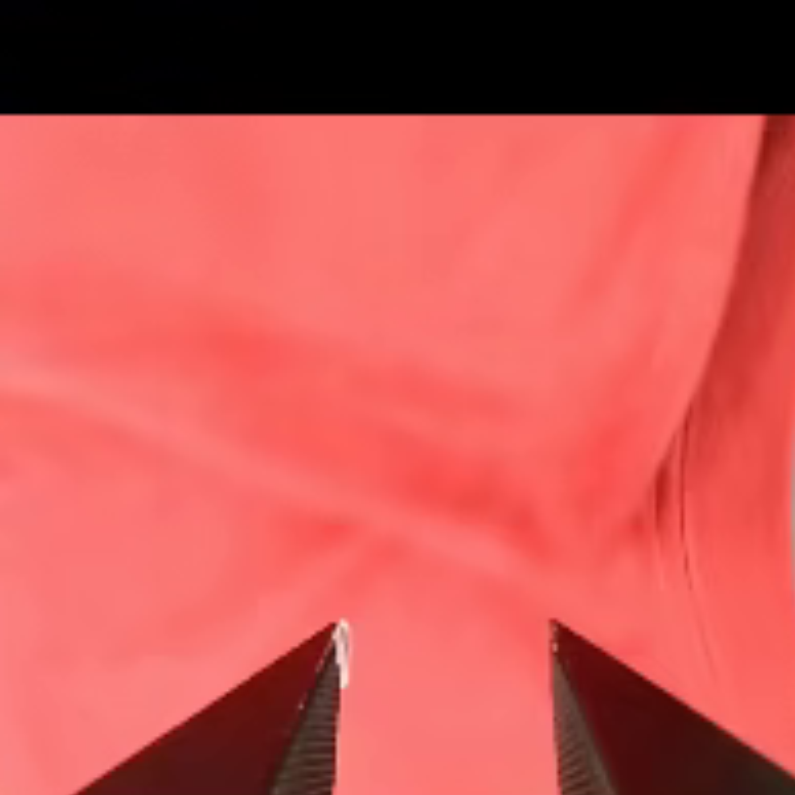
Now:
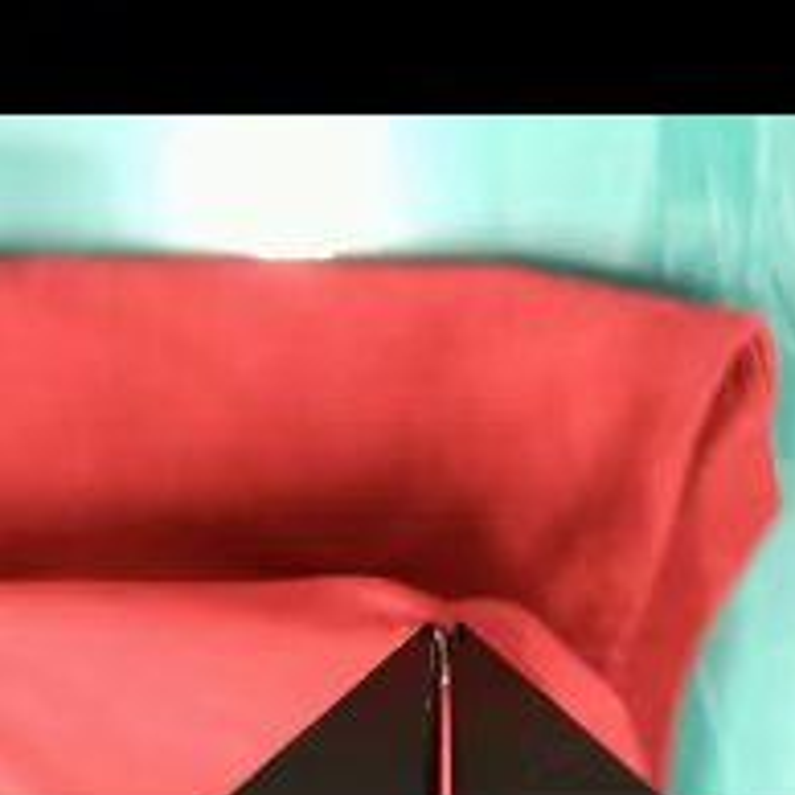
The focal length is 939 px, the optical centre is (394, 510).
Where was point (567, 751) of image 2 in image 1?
on the gripper
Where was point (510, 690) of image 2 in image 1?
on the gripper
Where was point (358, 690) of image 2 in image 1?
on the gripper
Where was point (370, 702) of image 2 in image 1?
on the gripper
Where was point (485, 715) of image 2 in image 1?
on the gripper
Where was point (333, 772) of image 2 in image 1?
on the gripper
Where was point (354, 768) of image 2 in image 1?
on the gripper
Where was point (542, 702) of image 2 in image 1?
on the gripper
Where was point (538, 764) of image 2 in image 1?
on the gripper
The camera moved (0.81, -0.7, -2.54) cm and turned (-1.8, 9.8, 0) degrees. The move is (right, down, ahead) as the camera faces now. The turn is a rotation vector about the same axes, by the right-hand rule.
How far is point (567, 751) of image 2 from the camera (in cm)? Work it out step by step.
Match in image 1: it moves with the camera, so can't triangulate
Depth ≈ 11.4 cm
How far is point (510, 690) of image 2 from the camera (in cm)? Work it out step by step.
Match in image 1: it moves with the camera, so can't triangulate
Depth ≈ 13.3 cm
